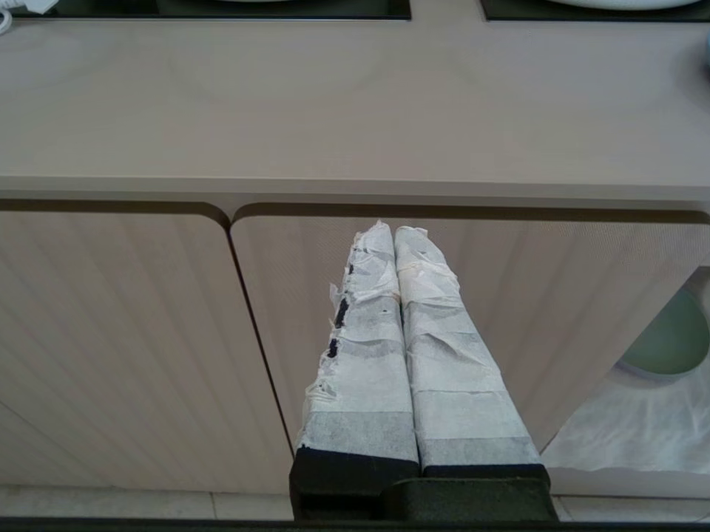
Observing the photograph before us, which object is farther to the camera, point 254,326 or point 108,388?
point 108,388

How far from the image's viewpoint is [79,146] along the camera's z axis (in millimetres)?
387

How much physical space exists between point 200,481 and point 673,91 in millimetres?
974

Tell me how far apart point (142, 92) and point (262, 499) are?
2.925 ft

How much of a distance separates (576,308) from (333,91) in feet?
1.00

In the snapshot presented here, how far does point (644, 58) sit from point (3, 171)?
0.58 m

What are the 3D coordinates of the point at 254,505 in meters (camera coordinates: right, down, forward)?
(-0.215, 0.518, 1.025)

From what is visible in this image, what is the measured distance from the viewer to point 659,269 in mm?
414

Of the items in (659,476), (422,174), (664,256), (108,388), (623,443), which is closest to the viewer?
(422,174)

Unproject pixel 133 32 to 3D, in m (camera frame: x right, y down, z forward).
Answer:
(-0.237, -0.251, 0.514)

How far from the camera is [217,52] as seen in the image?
1.585ft

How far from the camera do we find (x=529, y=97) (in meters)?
0.43

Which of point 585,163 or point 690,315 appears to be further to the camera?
point 690,315

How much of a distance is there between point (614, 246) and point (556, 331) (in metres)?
0.13

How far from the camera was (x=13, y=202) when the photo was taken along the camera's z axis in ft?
1.27

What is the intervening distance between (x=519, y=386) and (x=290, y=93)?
42.4 cm

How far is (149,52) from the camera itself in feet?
1.59

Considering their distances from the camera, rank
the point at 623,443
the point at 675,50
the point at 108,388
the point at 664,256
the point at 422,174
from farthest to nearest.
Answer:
the point at 623,443, the point at 108,388, the point at 675,50, the point at 664,256, the point at 422,174

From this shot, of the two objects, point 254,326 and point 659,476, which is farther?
point 659,476

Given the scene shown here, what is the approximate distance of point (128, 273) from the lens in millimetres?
442

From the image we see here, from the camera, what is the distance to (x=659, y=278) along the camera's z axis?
42.2 cm

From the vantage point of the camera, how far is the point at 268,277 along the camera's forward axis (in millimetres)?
438

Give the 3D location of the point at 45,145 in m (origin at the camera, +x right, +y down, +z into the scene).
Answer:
(-0.252, -0.099, 0.389)
